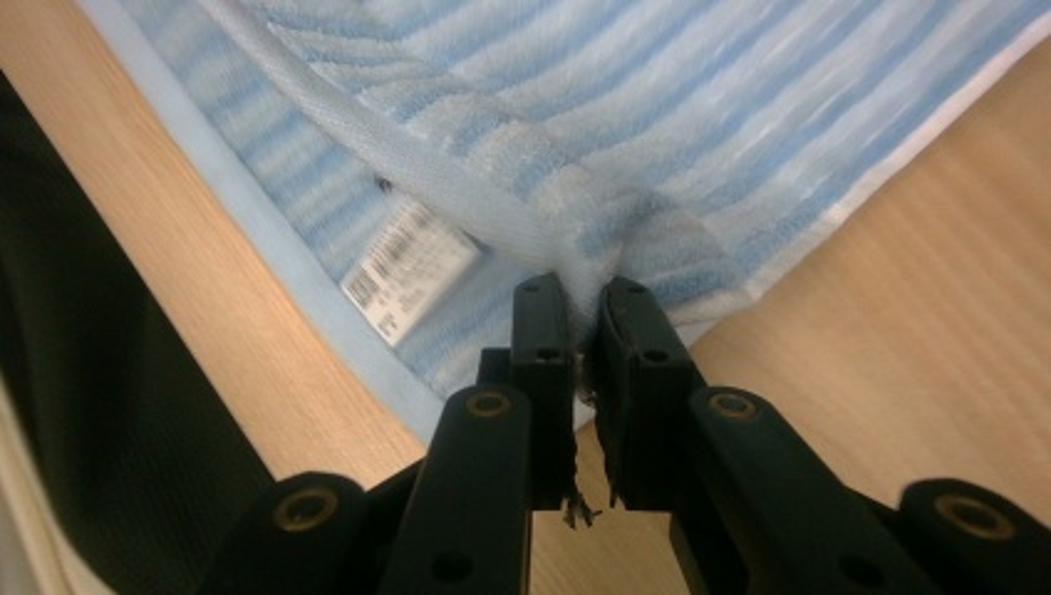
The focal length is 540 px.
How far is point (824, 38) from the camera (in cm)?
17.3
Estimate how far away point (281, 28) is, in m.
0.168
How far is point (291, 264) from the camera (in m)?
0.173
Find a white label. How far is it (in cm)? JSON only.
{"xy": [410, 266], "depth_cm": 16.5}
